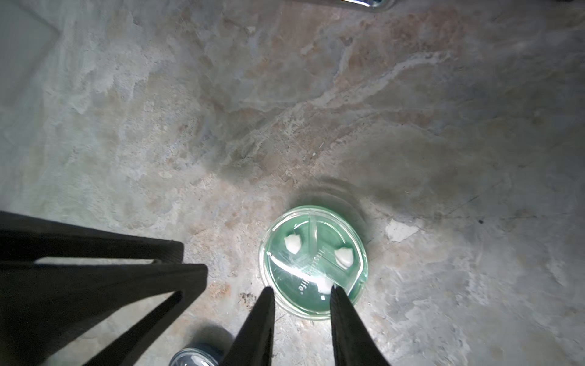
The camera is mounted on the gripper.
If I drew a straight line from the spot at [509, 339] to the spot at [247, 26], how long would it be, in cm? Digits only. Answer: 28.0
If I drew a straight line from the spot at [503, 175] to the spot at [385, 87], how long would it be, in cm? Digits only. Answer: 8.8
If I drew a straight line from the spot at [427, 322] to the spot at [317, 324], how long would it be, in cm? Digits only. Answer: 7.8
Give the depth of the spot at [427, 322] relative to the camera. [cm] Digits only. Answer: 14.0
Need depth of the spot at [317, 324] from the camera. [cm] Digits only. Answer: 16.4
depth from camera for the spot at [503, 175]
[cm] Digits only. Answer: 12.5
